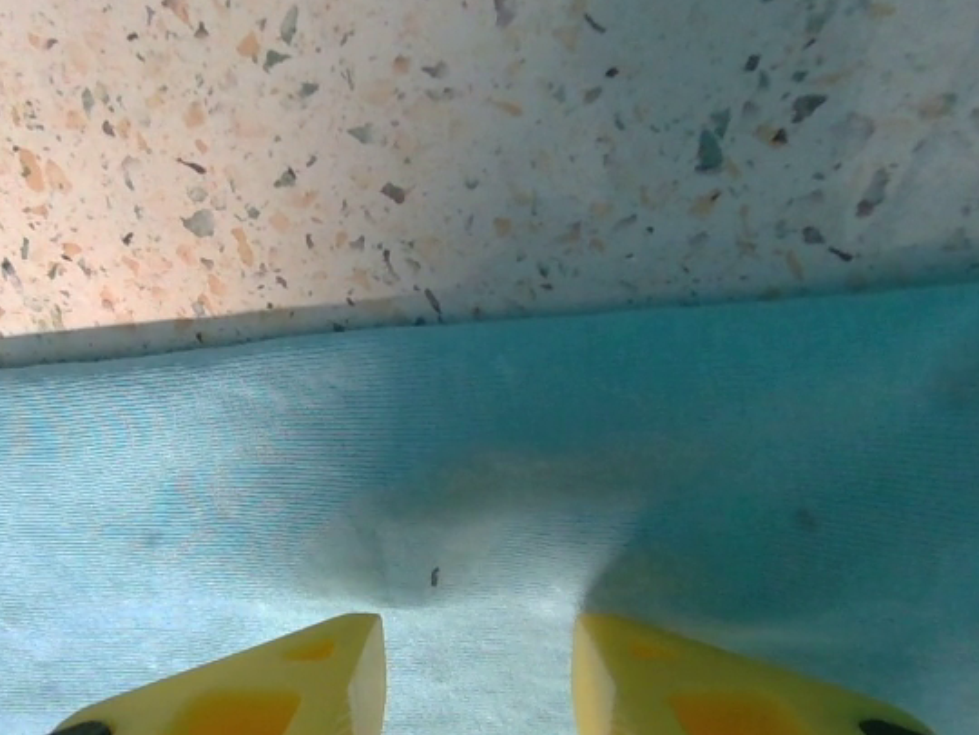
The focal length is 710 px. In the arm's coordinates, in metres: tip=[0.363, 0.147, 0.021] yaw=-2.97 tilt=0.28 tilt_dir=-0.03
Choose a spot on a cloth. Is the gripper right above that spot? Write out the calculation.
Cloth: at (428, 469)
Going straight down, the gripper lands at: (494, 601)
Gap right in the image ≈ -0.007 m
Gap up in the image ≈ 0.023 m
Image right, in the arm's axes = (cos(yaw), sin(yaw)) = (cos(-2.97), sin(-2.97)) = (-0.985, -0.171)
Image up, in the arm's axes = (-sin(yaw), cos(yaw)) = (0.171, -0.985)
Move = gap right × image right + gap up × image up = -0.007 × (-0.985, -0.171) + 0.023 × (0.171, -0.985) = (0.011, -0.021) m
New position = tip + move = (0.363, 0.147) + (0.011, -0.021) = (0.374, 0.126) m
Distance to move = √(0.011² + (-0.021)²) = 0.024 m
Lined up (within 0.02 m)? 0.024 ≥ 0.02, so no
